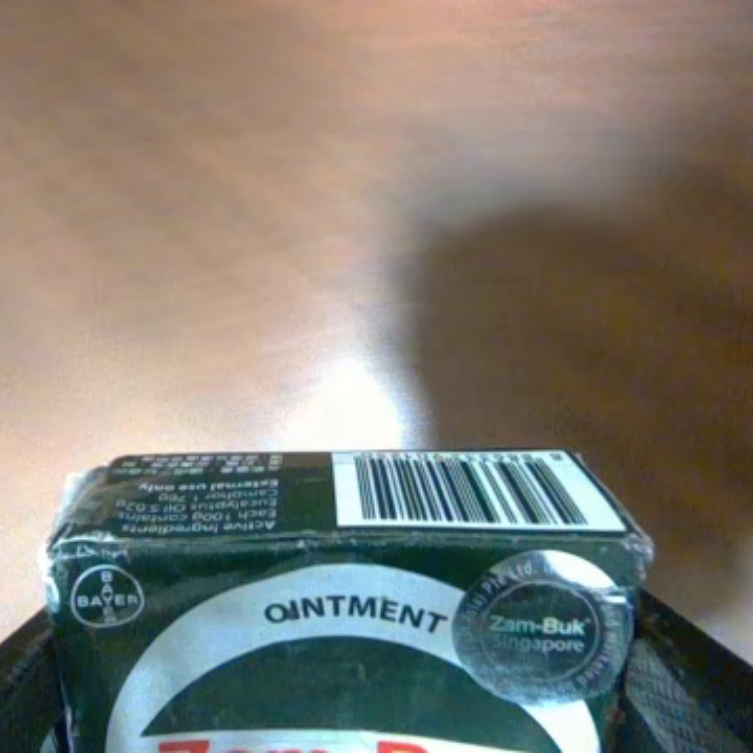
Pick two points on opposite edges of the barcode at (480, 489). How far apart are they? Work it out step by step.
True size: about 2.9 cm
Opposite edges: (335, 487), (600, 491)
Size in the image = sqrt((600 - 335)^2 + (491 - 487)^2) = 265 px
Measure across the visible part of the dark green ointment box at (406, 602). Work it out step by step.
True size: about 5.9 cm
Opposite edges: (49, 602), (632, 602)
Size in the image = 632 - 49 = 583 px
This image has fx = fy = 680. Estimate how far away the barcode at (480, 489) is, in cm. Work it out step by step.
Depth = focal length * true size / size in the image = 680 * 2.9 / 265 = 7.4 cm
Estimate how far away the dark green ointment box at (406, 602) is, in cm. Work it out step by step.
Depth = focal length * true size / size in the image = 680 * 5.9 / 583 = 6.9 cm
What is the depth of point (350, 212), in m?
0.122
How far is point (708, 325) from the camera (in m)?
0.092
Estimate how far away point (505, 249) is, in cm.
10.7
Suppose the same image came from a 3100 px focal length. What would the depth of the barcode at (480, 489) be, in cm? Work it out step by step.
Depth = focal length * true size / size in the image = 3100 * 2.9 / 265 = 33.9 cm
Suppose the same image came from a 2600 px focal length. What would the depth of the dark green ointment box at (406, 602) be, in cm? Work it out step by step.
Depth = focal length * true size / size in the image = 2600 * 5.9 / 583 = 26.3 cm
